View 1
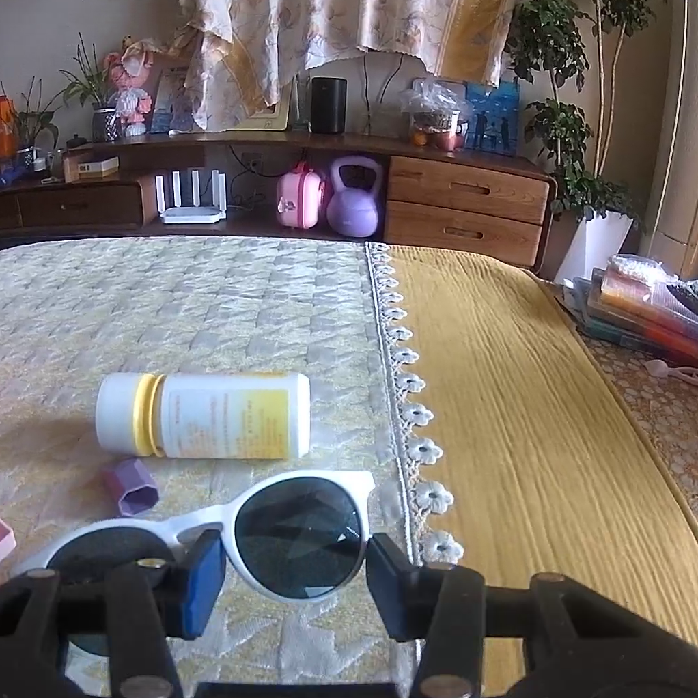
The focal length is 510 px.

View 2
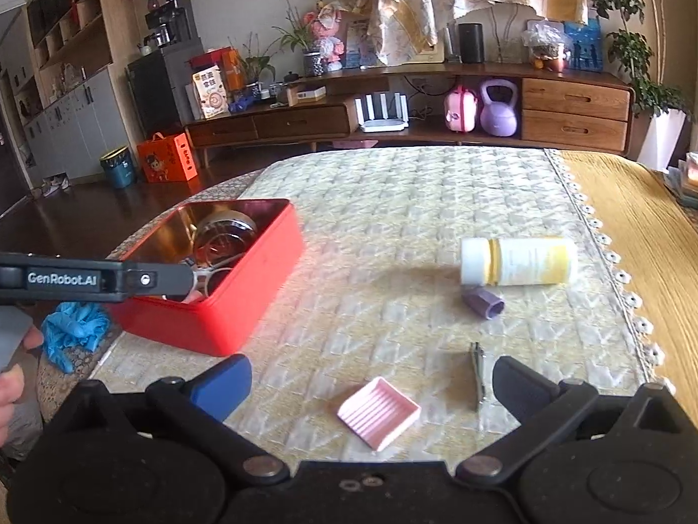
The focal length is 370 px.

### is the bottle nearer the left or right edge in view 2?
right

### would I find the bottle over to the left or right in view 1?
left

